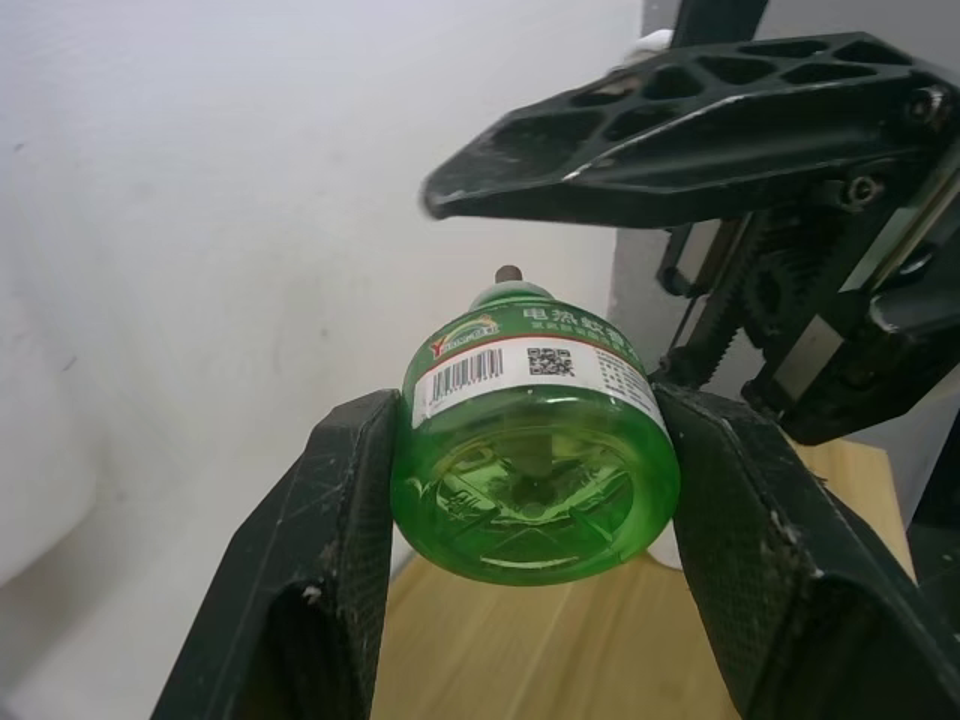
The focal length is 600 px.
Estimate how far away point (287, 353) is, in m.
0.31
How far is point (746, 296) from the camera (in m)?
0.11
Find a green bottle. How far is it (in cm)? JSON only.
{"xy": [537, 473], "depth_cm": 8.3}
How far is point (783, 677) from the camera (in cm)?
6.2
